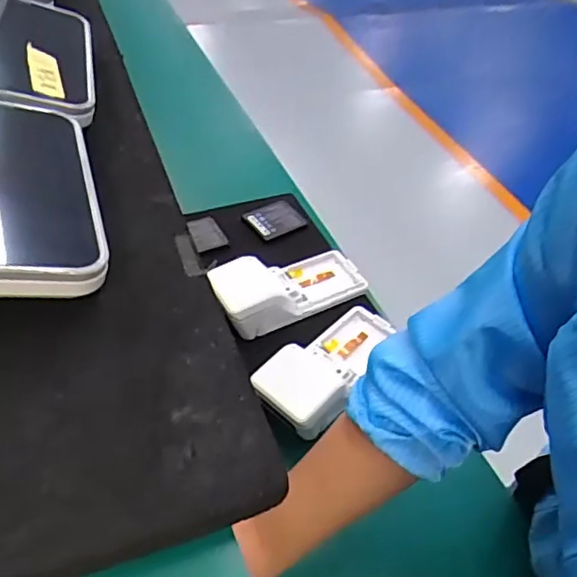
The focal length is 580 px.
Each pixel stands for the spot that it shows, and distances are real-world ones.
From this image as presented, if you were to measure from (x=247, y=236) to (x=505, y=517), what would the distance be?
1.541 ft

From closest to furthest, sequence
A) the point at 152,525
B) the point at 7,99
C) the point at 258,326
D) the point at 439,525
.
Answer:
the point at 152,525, the point at 7,99, the point at 439,525, the point at 258,326

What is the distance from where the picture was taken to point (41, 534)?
116 mm

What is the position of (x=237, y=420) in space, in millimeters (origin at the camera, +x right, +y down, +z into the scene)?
(-12, 31, 139)

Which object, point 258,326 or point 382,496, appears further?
point 258,326

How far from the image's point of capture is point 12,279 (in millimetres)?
141

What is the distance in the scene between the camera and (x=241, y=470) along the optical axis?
0.130 metres

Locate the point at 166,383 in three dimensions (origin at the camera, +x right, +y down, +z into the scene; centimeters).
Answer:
(-3.0, 2.4, 14.5)

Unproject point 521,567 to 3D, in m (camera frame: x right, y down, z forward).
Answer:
(0.222, 0.266, 0.557)

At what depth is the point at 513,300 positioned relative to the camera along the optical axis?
36.6cm

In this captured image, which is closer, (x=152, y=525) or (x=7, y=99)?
(x=152, y=525)

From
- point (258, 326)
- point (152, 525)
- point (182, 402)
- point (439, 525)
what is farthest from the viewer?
point (258, 326)

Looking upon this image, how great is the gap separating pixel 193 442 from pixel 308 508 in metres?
0.324

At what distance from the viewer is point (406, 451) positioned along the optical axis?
0.413 meters

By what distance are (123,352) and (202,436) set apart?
0.107 ft

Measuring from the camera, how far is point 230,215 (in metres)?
0.832

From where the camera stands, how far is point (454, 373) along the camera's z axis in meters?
0.394

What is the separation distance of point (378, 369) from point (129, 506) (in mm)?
317

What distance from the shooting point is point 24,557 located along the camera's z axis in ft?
0.372

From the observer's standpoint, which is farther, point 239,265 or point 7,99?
point 239,265

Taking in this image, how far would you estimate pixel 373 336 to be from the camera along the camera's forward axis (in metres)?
0.702

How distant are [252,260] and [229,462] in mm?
578

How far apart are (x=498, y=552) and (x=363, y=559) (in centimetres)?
13.1
